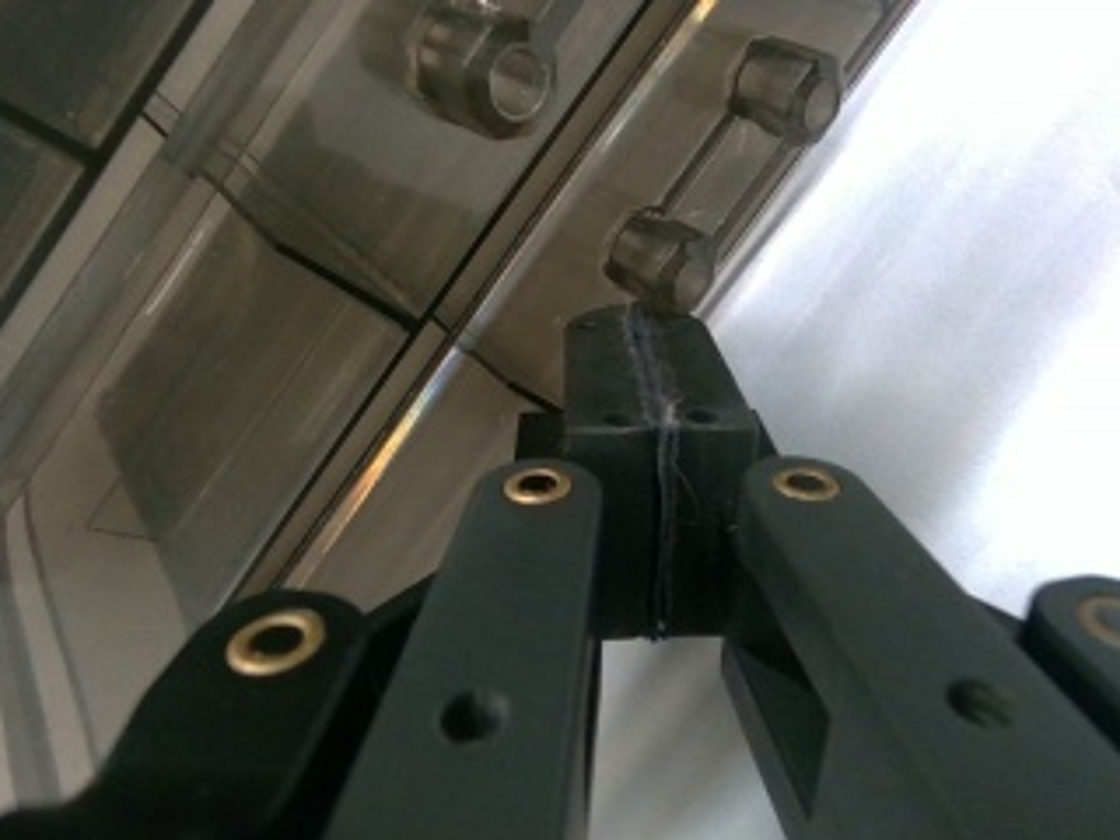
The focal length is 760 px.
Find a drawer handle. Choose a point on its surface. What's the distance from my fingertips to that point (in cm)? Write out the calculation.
Where the fingertips would meet: at (622, 387), depth ≈ 10.8 cm
Drawer handle: at (670, 264), depth ≈ 9.2 cm
Forward = object depth - fingertip depth = 9.2 - 10.8 = -1.6 cm
Right of the fingertips ≈ 0.5 cm
Down from the fingertips ≈ -1.4 cm
Straight-line distance = √(forward² + right² + down²) = √((-1.6)² + 0.5² + (-1.4)²) = 2.2 cm
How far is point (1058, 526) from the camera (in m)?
0.079
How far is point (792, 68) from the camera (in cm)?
8.9
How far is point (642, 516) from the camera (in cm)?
7.9
